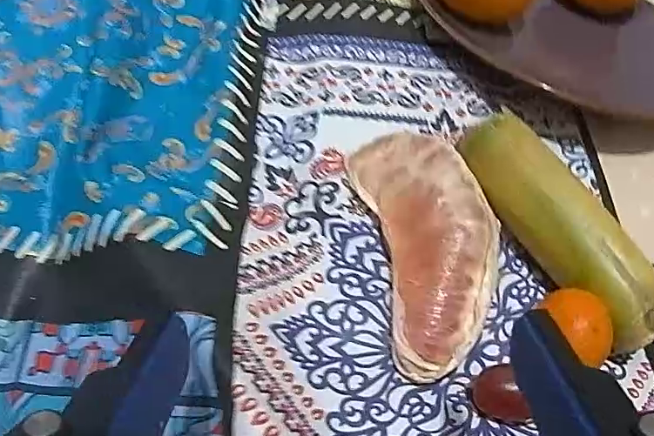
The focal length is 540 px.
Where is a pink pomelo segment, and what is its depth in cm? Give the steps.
Location: (438, 261)
Edges: (389, 263), (500, 235)
Size in the image = √((500 - 389)² + (263 - 235)²) = 114 px
Actual size ≈ 4.4 cm
Distance from the camera = focal length · actual size / size in the image = 540 · 4.4 / 114 = 20.8 cm
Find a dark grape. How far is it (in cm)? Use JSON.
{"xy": [501, 392], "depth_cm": 16.3}
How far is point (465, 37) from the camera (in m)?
0.266
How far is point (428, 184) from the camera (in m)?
0.208
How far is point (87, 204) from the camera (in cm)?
19.6
